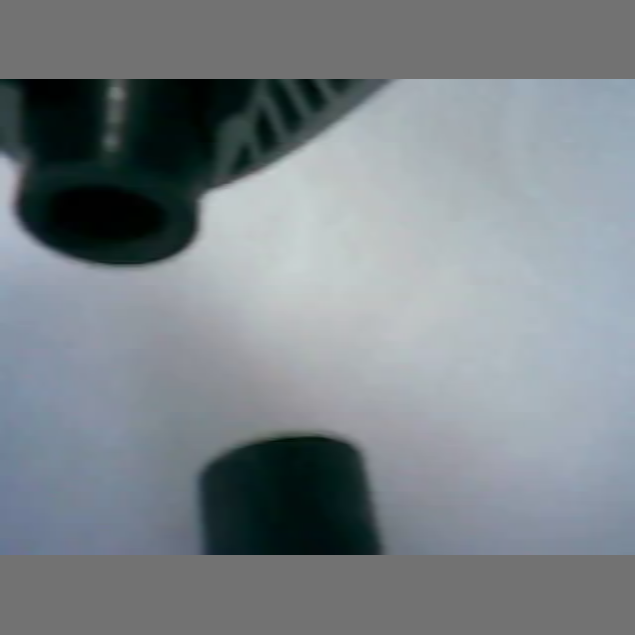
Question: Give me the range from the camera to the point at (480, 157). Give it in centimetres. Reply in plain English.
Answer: The camera is 13.2 centimetres from the point at (480, 157).

